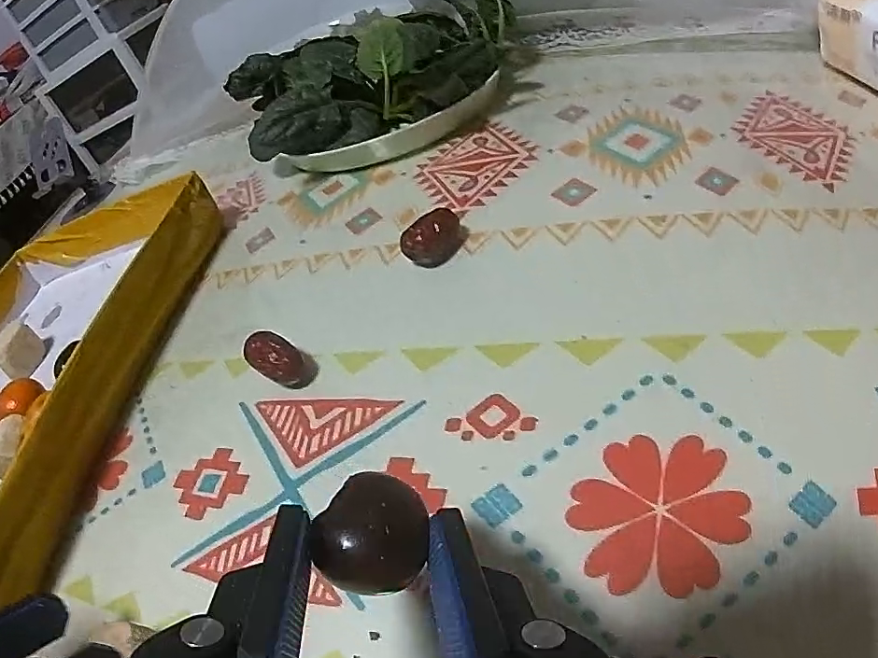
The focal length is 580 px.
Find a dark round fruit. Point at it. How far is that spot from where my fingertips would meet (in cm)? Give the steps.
Where the fingertips would meet: pixel (365, 532), depth ≈ 12.9 cm
Dark round fruit: pixel (367, 540), depth ≈ 11.4 cm
Forward = object depth − fingertip depth = 11.4 − 12.9 = -1.5 cm
Right of the fingertips ≈ 0.0 cm
Down from the fingertips ≈ -0.2 cm
Distance = √(forward² + right² + down²) = √((-1.5)² + 0.0² + (-0.2)²) = 1.5 cm
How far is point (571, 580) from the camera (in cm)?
14.2
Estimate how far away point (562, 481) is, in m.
0.16
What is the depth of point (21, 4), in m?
1.17
